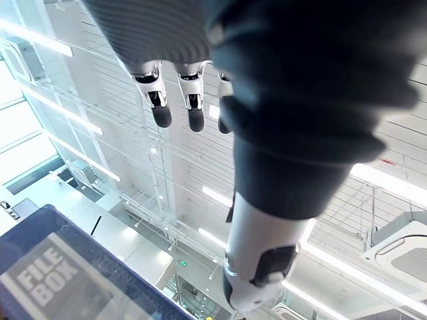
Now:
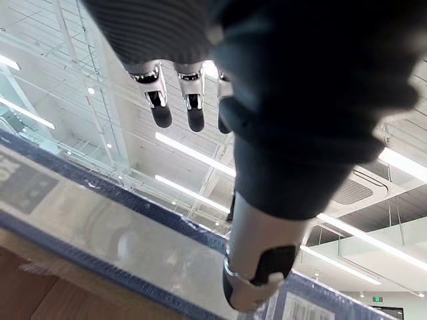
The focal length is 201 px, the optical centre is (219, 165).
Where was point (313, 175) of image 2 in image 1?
on the gripper
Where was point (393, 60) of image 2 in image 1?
on the gripper
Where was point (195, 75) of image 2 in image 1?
on the gripper
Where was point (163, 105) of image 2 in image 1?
on the gripper
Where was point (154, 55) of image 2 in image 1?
on the gripper
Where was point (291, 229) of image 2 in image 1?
on the gripper
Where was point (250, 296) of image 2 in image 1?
on the gripper
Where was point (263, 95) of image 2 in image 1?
on the gripper
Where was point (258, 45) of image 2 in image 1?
on the gripper
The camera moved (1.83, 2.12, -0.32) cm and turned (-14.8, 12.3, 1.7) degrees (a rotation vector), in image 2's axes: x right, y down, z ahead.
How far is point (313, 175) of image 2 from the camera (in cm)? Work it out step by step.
In image 1: it moves with the camera, so can't triangulate
Estimated depth ≈ 5.2 cm
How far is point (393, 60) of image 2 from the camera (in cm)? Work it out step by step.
In image 1: it moves with the camera, so can't triangulate
Estimated depth ≈ 4.0 cm
